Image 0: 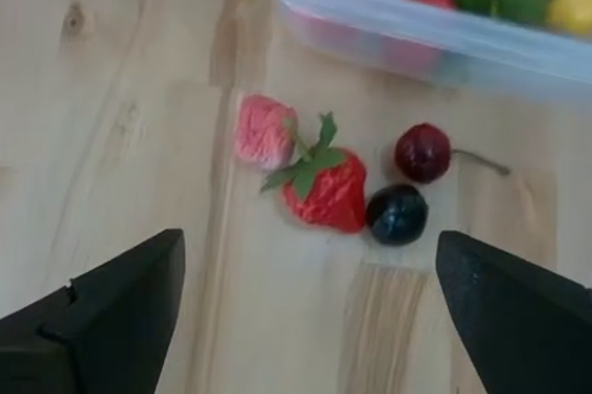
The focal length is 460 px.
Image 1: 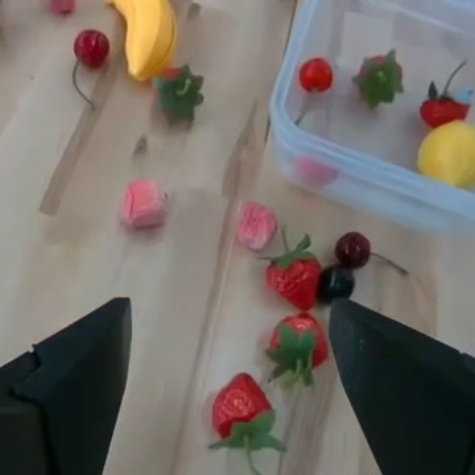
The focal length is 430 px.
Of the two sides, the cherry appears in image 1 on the right.
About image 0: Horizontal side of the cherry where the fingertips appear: left
